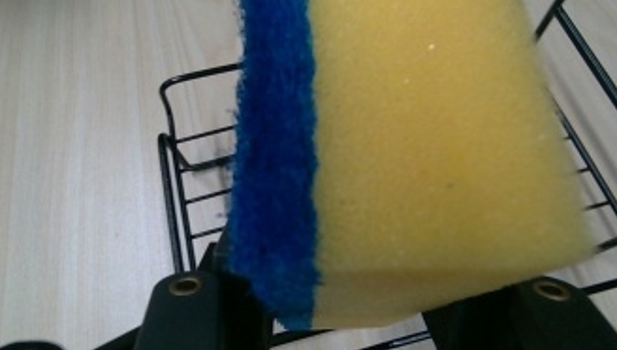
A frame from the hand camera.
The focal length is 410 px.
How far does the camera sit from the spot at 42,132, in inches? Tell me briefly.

The spot at 42,132 is at a depth of 10.4 in.

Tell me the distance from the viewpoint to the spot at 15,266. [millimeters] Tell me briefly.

The spot at 15,266 sits 226 mm from the camera.

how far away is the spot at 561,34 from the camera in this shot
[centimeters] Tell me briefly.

From the viewpoint of this photo, the spot at 561,34 is 26.8 cm away.

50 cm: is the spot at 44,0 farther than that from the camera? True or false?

False

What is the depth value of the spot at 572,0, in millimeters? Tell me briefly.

The camera sees the spot at 572,0 at a depth of 279 mm.

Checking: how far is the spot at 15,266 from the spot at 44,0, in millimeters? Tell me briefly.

The Euclidean distance from the spot at 15,266 to the spot at 44,0 measures 211 mm.

